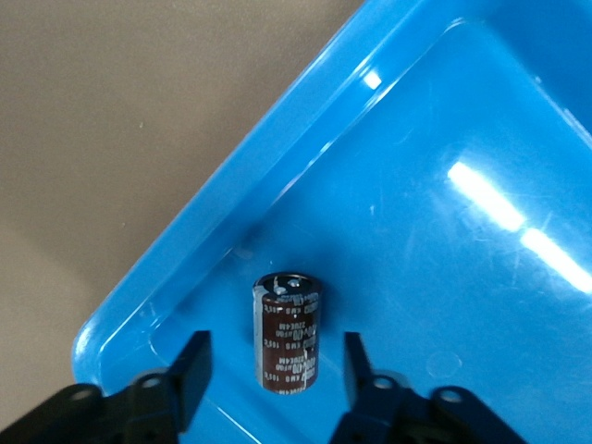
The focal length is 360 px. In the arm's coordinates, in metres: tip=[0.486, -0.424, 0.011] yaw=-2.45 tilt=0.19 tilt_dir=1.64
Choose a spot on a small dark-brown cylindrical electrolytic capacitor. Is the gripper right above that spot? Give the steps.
Small dark-brown cylindrical electrolytic capacitor: pixel (287, 331)
Going straight down, the gripper lands at: (276, 361)
Offset right in the image ≈ 0.008 m
Offset up in the image ≈ 0.023 m
Image right, in the arm's axes = (cos(yaw), sin(yaw)) = (cos(-2.45), sin(-2.45)) = (-0.770, -0.638)
Image up, in the arm's axes = (-sin(yaw), cos(yaw)) = (0.638, -0.770)
Move = offset right · image right + offset up · image up = 0.008 · (-0.770, -0.638) + 0.023 · (0.638, -0.770) = (0.009, -0.023) m
Goal = tip + move = (0.486, -0.424) + (0.009, -0.023) = (0.495, -0.447) m
Distance to move = √(0.009² + (-0.023)²) = 0.025 m
Lined up (within 0.02 m)? 0.025 ≥ 0.02, so no
